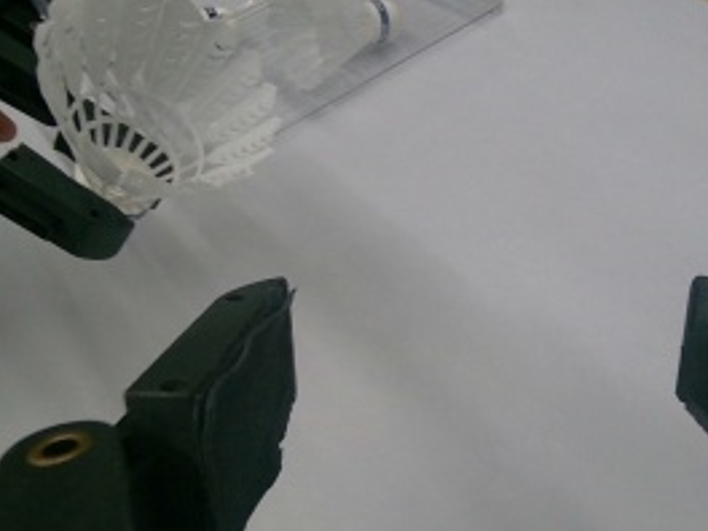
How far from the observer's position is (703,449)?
0.631 ft

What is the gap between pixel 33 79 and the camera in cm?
21.4

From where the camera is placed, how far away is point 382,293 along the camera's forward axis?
264mm

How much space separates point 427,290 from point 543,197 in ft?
0.260

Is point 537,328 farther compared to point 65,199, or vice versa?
point 537,328

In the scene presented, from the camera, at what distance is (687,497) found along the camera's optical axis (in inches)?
7.24

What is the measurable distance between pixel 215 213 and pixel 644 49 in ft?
0.903

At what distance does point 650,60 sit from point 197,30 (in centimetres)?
28.2

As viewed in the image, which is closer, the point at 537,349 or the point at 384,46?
the point at 537,349

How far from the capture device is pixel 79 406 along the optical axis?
25.8cm

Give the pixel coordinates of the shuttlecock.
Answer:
(156, 87)

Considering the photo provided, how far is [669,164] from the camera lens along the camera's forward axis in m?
0.280

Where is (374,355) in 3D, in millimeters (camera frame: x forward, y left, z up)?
(244, -9, -38)

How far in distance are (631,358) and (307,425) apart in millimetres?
131

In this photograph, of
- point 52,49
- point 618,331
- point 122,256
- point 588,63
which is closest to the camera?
point 52,49

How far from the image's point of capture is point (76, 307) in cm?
29.4

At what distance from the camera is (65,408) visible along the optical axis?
0.259 metres

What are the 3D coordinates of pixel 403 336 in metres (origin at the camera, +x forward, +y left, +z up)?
(0.247, -0.022, -0.030)
